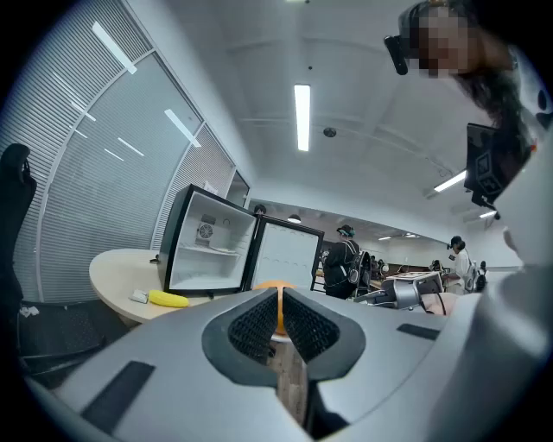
### Compute the depth of the surface at (314, 129) in camera coordinates. Use cm.
Close to 239 cm.

### Compute the depth of the surface at (306, 239) in camera coordinates. Use cm.
Close to 76 cm.

### Compute the depth of the surface at (377, 124) in camera coordinates. Use cm.
Close to 181 cm.

### Compute the depth of the surface at (308, 241) in camera coordinates. Use cm.
Close to 76 cm.

### Compute the depth of the surface at (335, 183) in camera coordinates. Use cm.
Close to 300 cm.

### Compute the depth of the surface at (213, 124) in camera coordinates. Use cm.
Close to 159 cm.

### distance from camera to the surface at (217, 175) in cm?
201 cm from the camera.

### Please determine how far apart the surface at (314, 129) and the surface at (217, 175) are. Use cm.
About 221 cm.

